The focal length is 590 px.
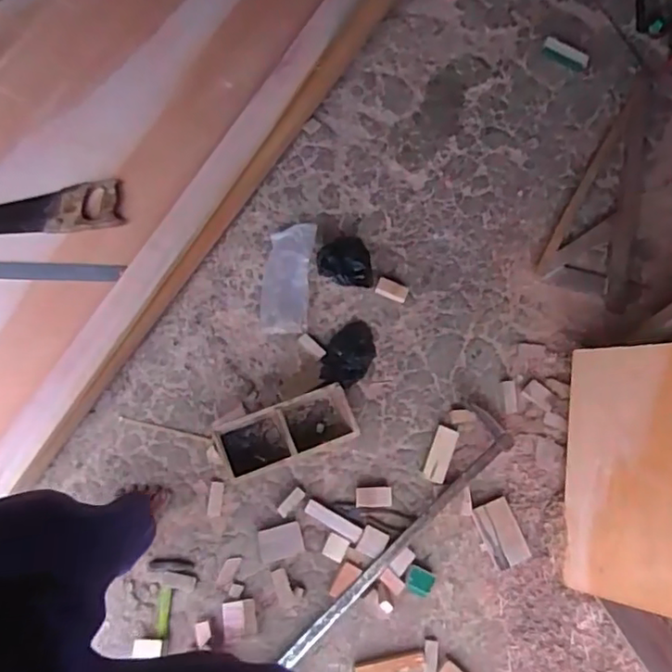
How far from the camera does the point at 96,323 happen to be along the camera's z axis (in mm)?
1332

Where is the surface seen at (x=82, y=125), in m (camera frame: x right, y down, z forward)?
(-0.597, -0.494, 1.420)

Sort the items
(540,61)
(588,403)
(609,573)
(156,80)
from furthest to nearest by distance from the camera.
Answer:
(540,61)
(156,80)
(588,403)
(609,573)

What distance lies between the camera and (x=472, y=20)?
1751 millimetres

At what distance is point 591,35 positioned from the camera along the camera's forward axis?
1785 millimetres

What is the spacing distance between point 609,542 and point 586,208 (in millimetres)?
886

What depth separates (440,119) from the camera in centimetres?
165.3

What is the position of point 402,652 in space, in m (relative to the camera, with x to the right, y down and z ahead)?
(0.142, 0.673, 1.229)

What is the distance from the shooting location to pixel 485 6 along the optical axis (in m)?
1.766

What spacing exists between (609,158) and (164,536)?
1.518 meters

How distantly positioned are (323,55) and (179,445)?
107.9 cm

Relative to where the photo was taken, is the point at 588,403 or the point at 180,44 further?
the point at 180,44

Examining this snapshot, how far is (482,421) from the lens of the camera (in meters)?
1.370

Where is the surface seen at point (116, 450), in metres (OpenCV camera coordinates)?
(-0.485, 0.253, 1.308)

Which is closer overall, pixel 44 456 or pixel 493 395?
pixel 44 456

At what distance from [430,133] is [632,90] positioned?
630 mm

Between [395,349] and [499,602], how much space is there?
2.017 ft

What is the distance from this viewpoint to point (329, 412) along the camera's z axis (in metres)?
1.359

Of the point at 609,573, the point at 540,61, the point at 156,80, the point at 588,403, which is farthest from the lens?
the point at 540,61

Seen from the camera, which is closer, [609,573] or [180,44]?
[609,573]

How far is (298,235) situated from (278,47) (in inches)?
20.21

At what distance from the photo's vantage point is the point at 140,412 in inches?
52.51

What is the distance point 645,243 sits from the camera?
159.9 cm
